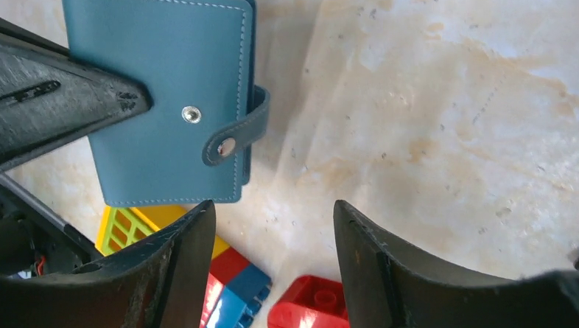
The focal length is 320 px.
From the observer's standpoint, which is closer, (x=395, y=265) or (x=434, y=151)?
(x=395, y=265)

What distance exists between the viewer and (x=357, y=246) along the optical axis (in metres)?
0.105

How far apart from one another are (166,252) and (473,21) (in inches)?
6.22

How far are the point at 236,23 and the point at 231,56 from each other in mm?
14

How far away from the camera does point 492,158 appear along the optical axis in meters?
0.152

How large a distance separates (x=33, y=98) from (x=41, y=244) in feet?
0.966

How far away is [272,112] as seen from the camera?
0.651 ft

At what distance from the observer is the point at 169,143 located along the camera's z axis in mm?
156

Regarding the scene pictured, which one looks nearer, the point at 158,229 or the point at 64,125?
the point at 64,125

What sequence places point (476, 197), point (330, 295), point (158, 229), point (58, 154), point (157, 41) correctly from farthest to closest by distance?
point (58, 154)
point (158, 229)
point (330, 295)
point (476, 197)
point (157, 41)

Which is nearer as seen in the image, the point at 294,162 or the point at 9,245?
the point at 294,162

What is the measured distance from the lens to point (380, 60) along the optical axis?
0.541ft

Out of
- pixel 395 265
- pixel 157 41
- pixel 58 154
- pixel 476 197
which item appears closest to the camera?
pixel 395 265

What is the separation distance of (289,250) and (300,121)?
0.087 metres

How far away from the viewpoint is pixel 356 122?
0.582 feet

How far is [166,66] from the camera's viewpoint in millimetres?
139

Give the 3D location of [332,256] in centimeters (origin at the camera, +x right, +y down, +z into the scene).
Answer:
(2.7, 5.8, 20.1)

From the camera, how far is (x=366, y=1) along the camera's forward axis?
0.530 feet

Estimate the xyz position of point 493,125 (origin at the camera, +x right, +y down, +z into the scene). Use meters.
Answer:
(0.095, -0.018, 0.150)

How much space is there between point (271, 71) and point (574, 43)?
0.142m

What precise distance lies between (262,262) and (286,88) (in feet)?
0.400

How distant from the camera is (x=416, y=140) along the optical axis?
0.166 meters

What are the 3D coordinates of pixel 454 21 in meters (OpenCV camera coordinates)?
(0.076, -0.066, 0.147)
